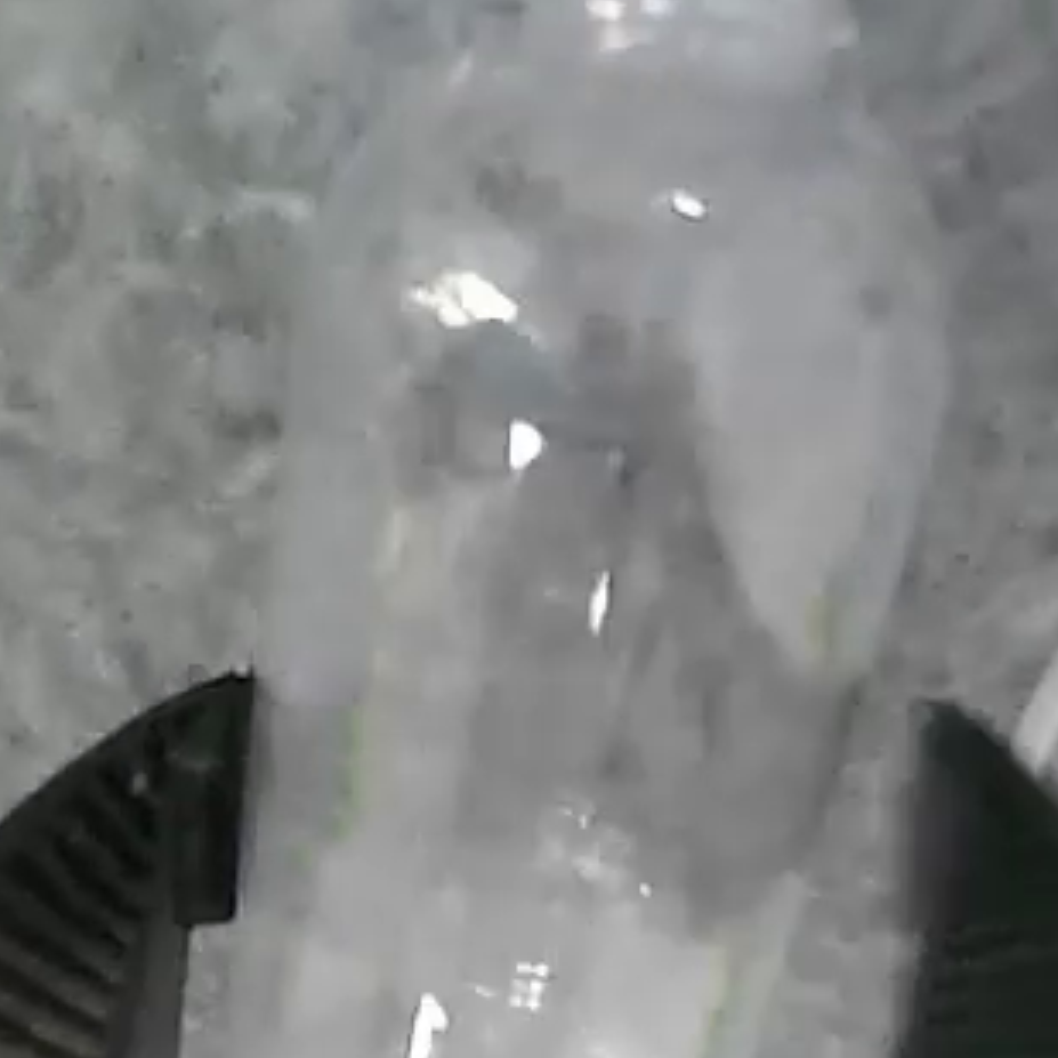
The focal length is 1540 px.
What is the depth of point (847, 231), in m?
0.113
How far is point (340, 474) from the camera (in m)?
0.122
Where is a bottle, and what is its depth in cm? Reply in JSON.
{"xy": [621, 340], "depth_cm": 11.2}
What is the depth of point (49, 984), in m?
0.097
